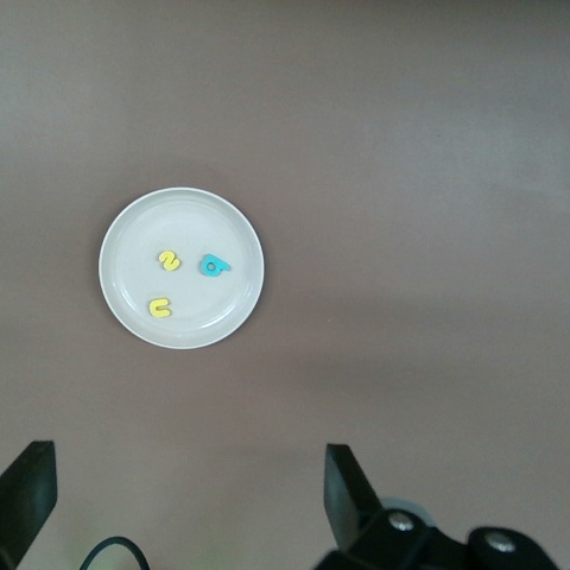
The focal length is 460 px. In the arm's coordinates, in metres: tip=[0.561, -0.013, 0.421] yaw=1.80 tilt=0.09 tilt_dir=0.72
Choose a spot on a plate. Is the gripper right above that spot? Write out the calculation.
Plate: pixel (181, 261)
Going straight down, the gripper lands at: (197, 268)
Offset right in the picture ≈ -0.021 m
Offset up in the picture ≈ 0.009 m
Picture right, in the arm's axes = (cos(yaw), sin(yaw)) = (cos(1.80), sin(1.80)) = (-0.227, 0.974)
Picture up, in the arm's axes = (-sin(yaw), cos(yaw)) = (-0.974, -0.227)
Move = offset right · picture right + offset up · picture up = -0.021 · (-0.227, 0.974) + 0.009 · (-0.974, -0.227) = (-0.004, -0.022) m
Target = tip + move = (0.561, -0.013) + (-0.004, -0.022) = (0.557, -0.035) m
Distance to move = √((-0.004)² + (-0.022)²) = 0.022 m
Lined up (within 0.02 m)? 0.022 ≥ 0.02, so no
